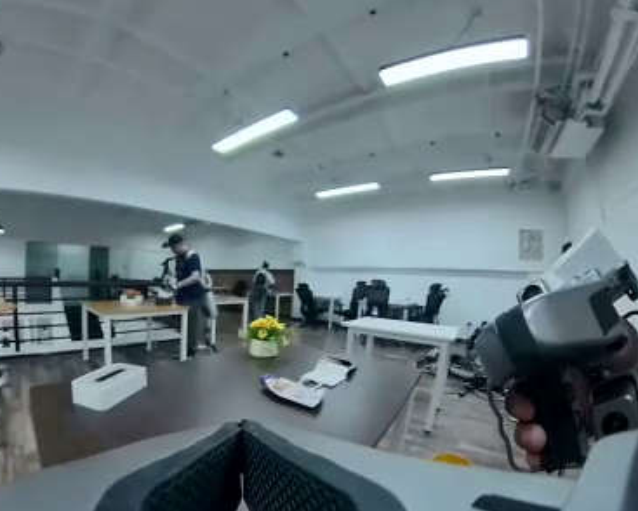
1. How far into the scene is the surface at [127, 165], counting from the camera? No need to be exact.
Close to 325 cm.
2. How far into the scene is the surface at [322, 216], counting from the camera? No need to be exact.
Close to 705 cm.
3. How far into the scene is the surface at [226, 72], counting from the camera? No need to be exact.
Close to 300 cm.
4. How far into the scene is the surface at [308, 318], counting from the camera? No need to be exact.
Close to 647 cm.
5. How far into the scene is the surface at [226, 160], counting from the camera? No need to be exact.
Close to 495 cm.
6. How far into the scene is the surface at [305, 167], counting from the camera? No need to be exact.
Close to 567 cm.
